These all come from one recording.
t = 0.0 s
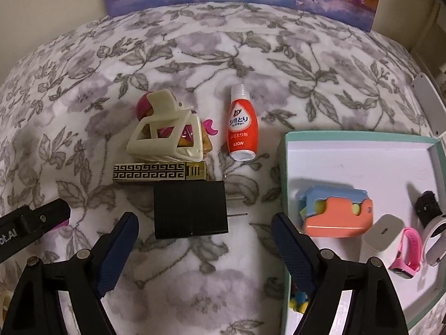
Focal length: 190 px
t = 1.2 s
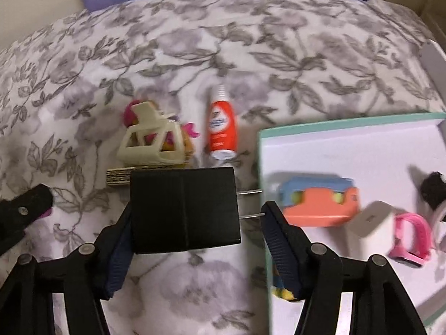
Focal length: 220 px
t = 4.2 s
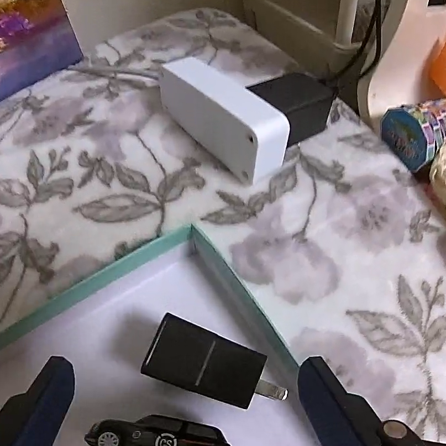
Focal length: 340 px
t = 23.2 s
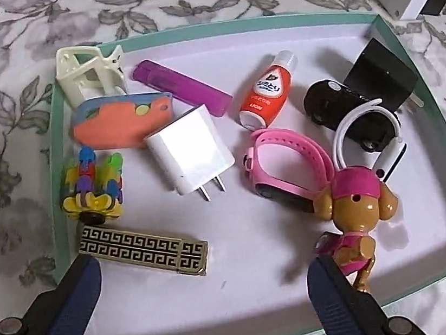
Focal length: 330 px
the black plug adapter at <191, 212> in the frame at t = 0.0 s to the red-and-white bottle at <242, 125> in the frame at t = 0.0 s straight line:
80 millimeters
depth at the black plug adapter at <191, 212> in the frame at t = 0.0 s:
128 millimeters
